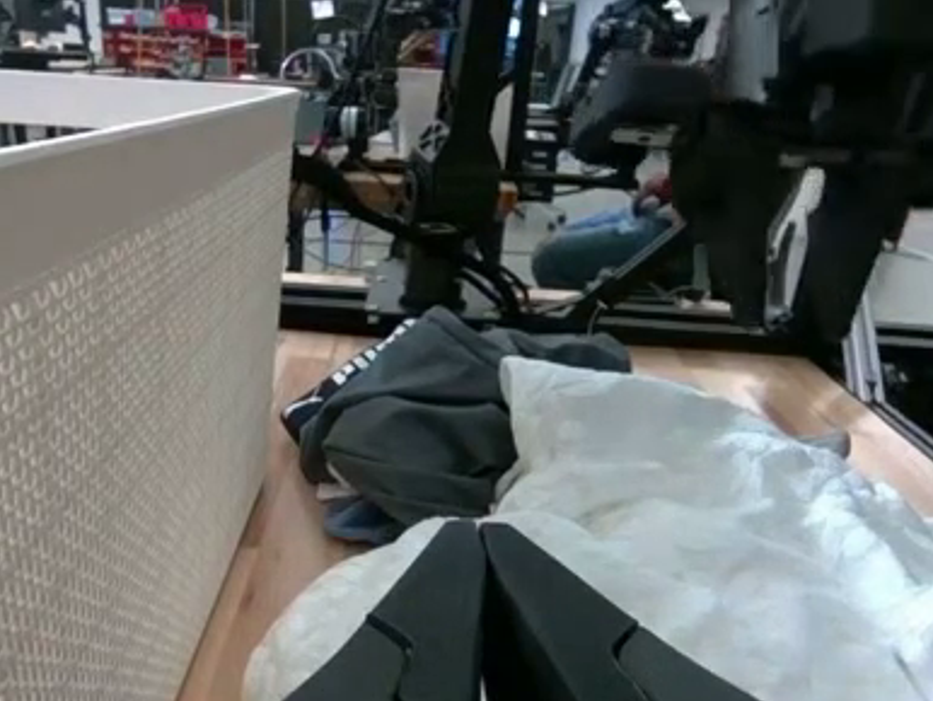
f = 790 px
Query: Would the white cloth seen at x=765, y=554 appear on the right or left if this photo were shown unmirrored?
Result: Right
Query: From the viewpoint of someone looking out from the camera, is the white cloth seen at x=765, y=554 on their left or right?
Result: Right
